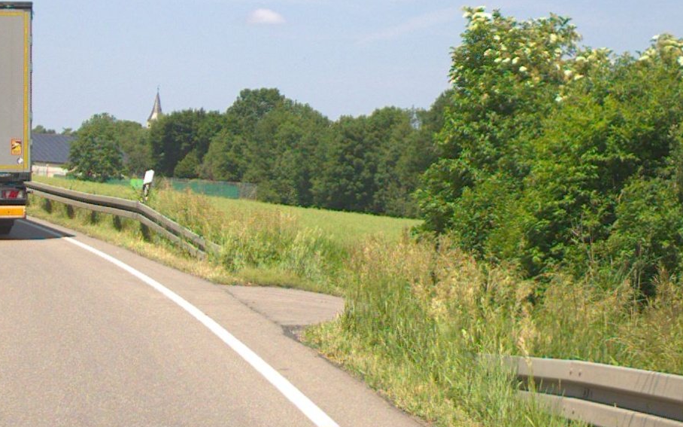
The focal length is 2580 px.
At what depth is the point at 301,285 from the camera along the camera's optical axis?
29.2 m

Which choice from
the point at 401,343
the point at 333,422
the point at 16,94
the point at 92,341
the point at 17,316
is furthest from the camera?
the point at 16,94

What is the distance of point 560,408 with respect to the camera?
41.9 ft

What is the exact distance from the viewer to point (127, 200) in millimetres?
47483

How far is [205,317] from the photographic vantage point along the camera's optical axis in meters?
23.8

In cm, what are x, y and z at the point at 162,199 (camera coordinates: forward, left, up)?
(4192, 292, 22)

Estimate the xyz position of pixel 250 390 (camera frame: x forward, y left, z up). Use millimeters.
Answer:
(16805, 597, -1144)

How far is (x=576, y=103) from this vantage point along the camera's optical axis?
114 ft

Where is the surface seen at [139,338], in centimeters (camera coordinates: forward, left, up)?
(2111, 166, -102)

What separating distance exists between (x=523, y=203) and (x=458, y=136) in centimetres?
266

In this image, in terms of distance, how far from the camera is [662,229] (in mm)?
29654

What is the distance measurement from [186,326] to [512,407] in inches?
358

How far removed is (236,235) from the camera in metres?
33.6

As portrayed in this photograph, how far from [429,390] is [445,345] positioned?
1.13 meters

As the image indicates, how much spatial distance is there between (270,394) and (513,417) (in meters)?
2.86

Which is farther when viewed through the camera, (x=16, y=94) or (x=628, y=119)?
(x=16, y=94)

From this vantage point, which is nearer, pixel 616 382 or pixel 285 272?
pixel 616 382

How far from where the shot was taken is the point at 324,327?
22.8 m

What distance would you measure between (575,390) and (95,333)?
32.1 ft

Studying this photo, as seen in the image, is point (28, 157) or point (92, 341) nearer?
point (92, 341)

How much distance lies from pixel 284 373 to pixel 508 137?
17904 mm

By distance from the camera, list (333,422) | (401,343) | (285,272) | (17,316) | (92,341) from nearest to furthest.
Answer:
1. (333,422)
2. (401,343)
3. (92,341)
4. (17,316)
5. (285,272)

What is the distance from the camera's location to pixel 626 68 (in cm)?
3229
